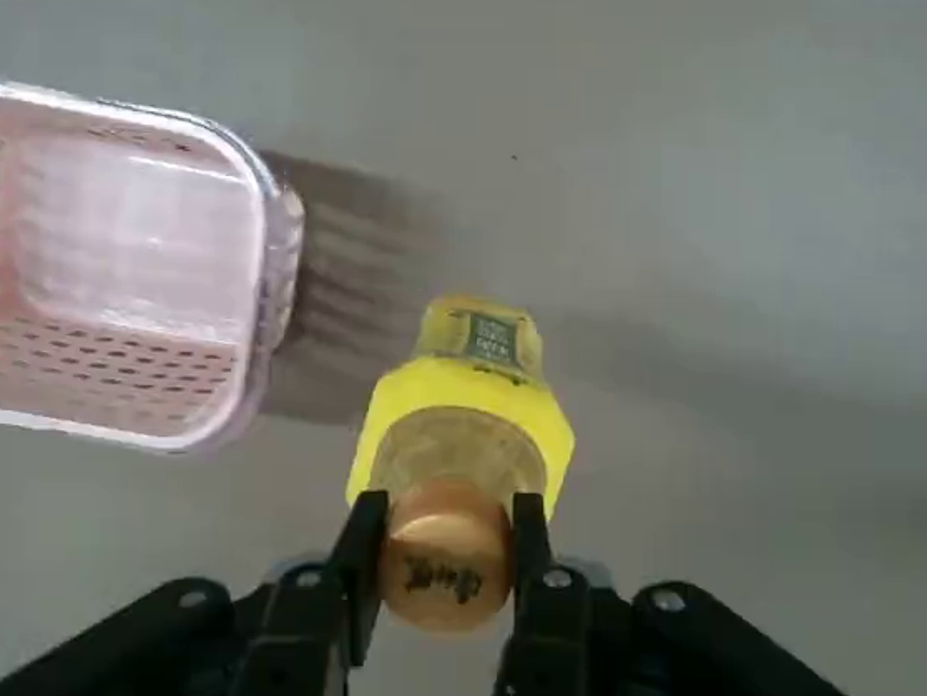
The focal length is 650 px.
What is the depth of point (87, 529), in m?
0.57
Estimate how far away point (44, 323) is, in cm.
51.9
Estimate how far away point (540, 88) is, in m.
0.52
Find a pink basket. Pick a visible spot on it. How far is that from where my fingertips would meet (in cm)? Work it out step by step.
Where the fingertips would meet: pixel (452, 525), depth ≈ 15.6 cm
Pink basket: pixel (127, 241), depth ≈ 52.5 cm
Forward = object depth - fingertip depth = 52.5 - 15.6 = 36.9 cm
Right of the fingertips ≈ -28.6 cm
Down from the fingertips ≈ -11.2 cm
Straight-line distance = sqrt(forward^2 + right^2 + down^2) = sqrt(36.9^2 + (-28.6)^2 + (-11.2)^2) = 48.0 cm
